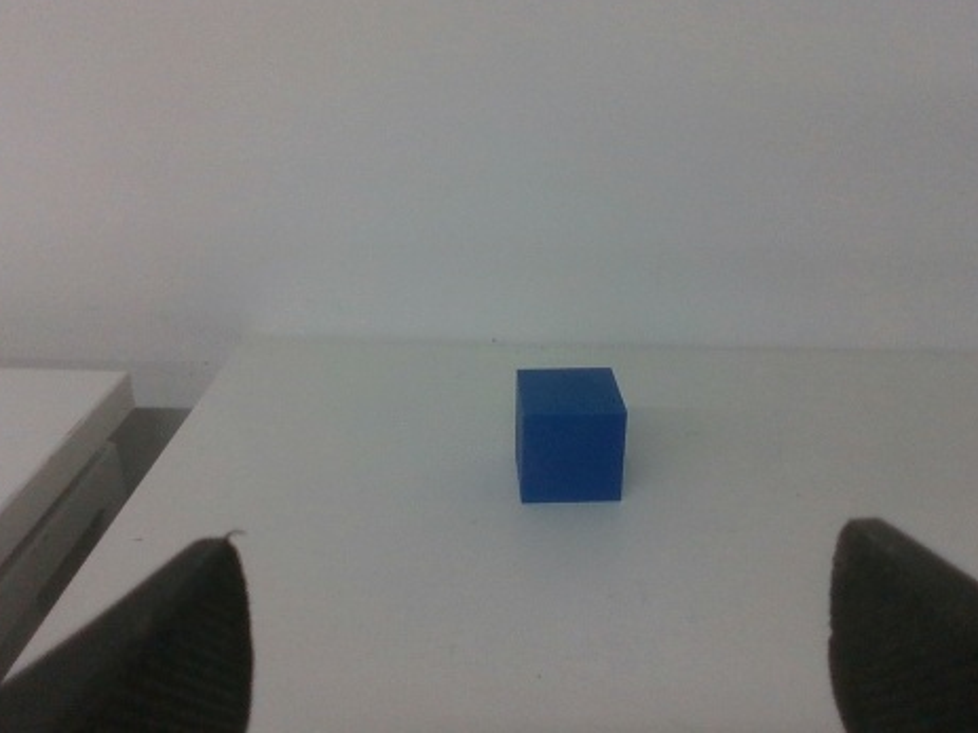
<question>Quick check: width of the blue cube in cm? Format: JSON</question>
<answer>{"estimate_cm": 5.0}</answer>
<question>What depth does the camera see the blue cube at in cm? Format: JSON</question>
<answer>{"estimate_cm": 44.3}</answer>
